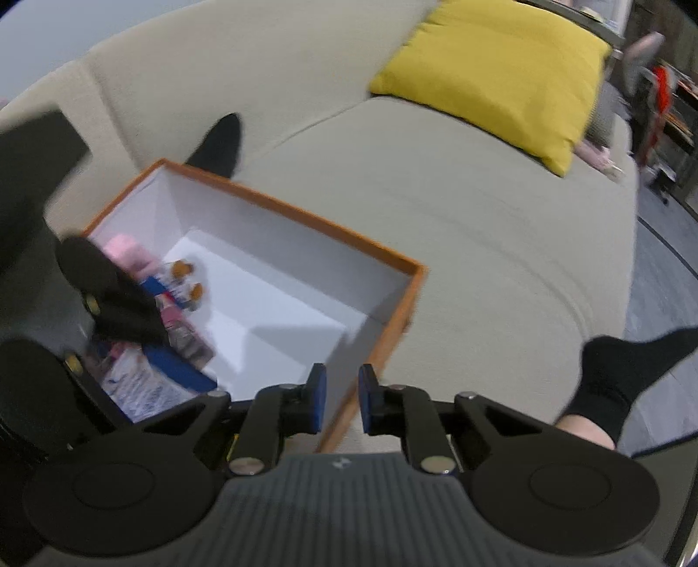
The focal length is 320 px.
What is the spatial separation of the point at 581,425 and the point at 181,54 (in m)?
0.673

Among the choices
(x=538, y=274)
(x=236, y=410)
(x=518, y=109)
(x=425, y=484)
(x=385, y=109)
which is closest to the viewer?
(x=425, y=484)

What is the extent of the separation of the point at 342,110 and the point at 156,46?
0.380m

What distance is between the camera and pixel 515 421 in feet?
0.228

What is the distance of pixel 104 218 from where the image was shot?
0.830 ft

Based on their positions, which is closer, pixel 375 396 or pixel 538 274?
pixel 375 396

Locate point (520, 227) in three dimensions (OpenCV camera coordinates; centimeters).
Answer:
(23.7, -9.5, 38.8)

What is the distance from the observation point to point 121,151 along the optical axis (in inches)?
13.48

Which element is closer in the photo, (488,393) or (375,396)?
(375,396)

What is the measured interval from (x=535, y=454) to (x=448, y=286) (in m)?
0.298

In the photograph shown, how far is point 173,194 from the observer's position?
323 mm

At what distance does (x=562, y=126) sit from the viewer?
0.422 m

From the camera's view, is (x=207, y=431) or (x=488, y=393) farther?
(x=488, y=393)

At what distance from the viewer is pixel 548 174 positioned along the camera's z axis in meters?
0.453

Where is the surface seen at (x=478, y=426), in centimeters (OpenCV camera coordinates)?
(3.1, 3.0, 6.7)

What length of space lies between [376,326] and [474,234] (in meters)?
0.182

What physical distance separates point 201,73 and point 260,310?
373mm

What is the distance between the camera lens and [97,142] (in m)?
0.311

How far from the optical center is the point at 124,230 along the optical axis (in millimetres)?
282

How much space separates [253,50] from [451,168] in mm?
372

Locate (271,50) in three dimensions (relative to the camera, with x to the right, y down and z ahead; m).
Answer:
(-0.121, -0.412, 0.421)

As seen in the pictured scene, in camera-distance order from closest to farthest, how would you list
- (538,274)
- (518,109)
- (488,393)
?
1. (488,393)
2. (538,274)
3. (518,109)

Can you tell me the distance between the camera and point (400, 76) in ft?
1.792
